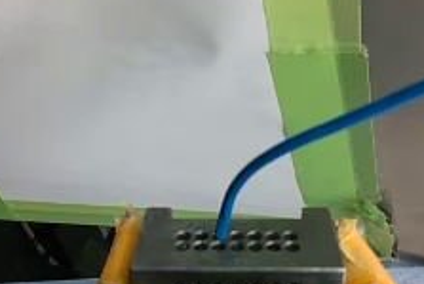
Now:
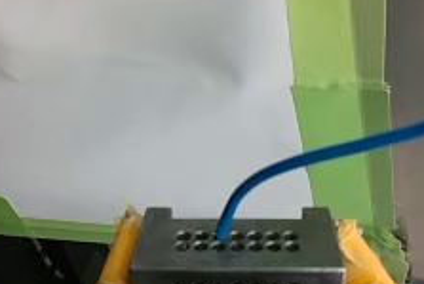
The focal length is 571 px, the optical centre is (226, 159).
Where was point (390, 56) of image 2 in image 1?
[366, 16]
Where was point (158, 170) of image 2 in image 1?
[138, 146]
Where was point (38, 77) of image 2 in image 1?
[12, 52]
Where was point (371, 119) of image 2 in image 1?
[350, 84]
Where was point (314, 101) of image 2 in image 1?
[291, 67]
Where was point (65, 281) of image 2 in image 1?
[59, 269]
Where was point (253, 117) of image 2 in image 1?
[230, 86]
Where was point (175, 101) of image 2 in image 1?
[151, 73]
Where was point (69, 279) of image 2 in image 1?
[63, 267]
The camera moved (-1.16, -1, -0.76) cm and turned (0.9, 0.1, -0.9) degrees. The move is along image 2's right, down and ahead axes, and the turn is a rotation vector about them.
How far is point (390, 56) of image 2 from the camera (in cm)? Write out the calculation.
Match in image 1: (366, 16)
Lens distortion: small
With the camera's turn undone = (366, 16) rotated by (-0.9, -0.1, 0.9) degrees = (367, 28)
Shift in y = 28 - 56 = -28 px
Pixels from centre = 28 - 159 = -131 px
Depth = (focal length × move down - pixels from centre × move ahead) / shift = (571 × (-1) - (-131) × (-0.76)) / (-28) = (-571 - 99.56) / (-28) = -670.56 / (-28) = 23.9 cm
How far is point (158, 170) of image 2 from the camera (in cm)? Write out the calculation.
Match in image 1: (138, 146)
Lens distortion: small
With the camera's turn undone = (138, 146) rotated by (-0.9, -0.1, 0.9) degrees = (137, 154)
Shift in x = 137 - 158 = -21 px
Pixels from centre = 137 - 226 = -89 px
Depth = (focal length × move right - pixels from centre × move ahead) / shift = (571 × (-1.16) - (-89) × (-0.76)) / (-21) = (-662.36 - 67.64) / (-21) = -730 / (-21) = 34.8 cm
